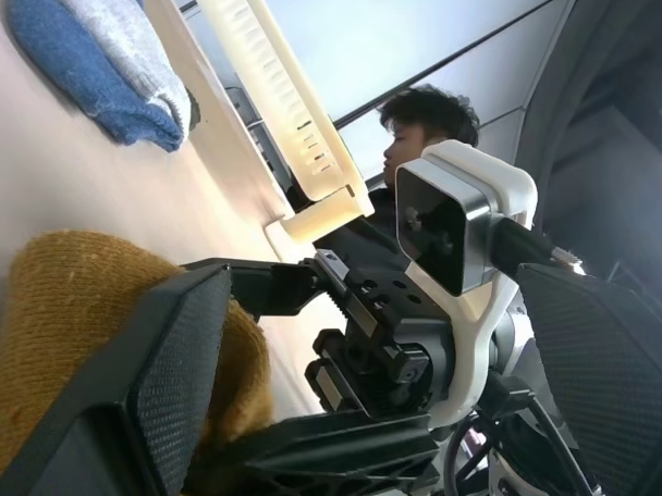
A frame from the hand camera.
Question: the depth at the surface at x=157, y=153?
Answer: 10.7 in

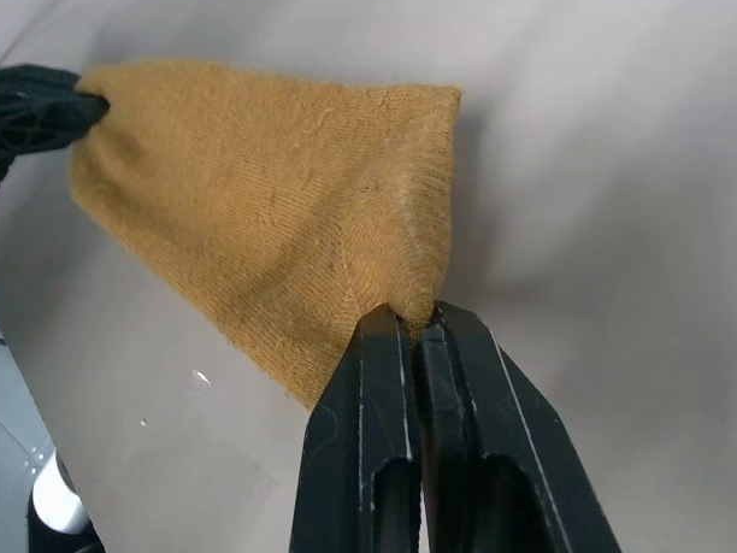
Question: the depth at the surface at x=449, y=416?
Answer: 2.5 in

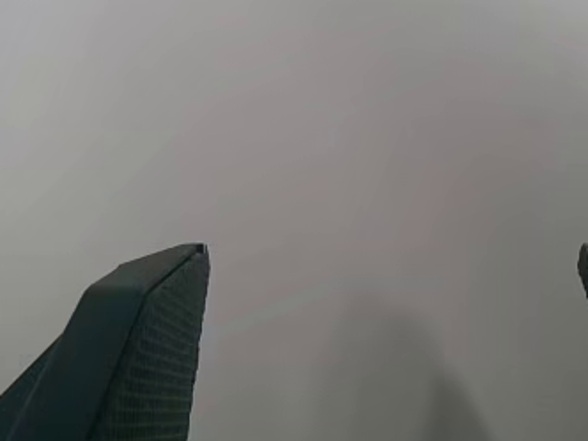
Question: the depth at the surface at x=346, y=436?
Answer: 5.0 in

